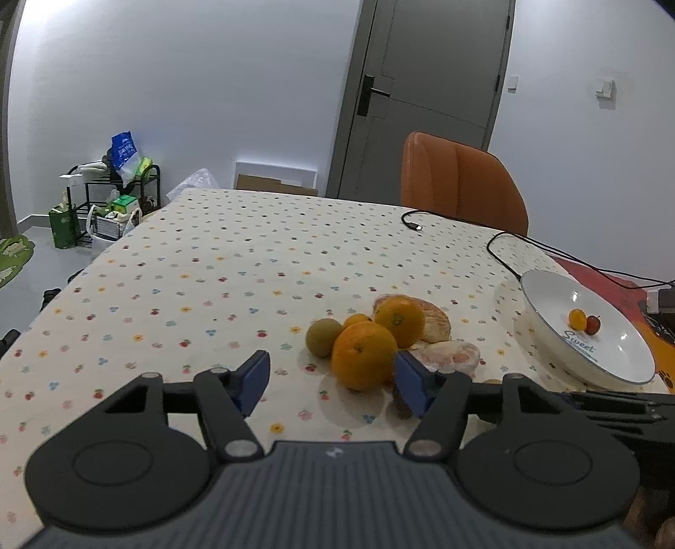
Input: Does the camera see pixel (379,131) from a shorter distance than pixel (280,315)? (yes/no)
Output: no
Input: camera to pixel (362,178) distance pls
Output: 1699 millimetres
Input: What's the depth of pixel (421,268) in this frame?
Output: 366 millimetres
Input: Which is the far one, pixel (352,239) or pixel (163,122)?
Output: pixel (163,122)
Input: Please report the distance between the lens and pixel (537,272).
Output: 334 millimetres
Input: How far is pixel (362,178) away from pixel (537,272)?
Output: 1484 millimetres
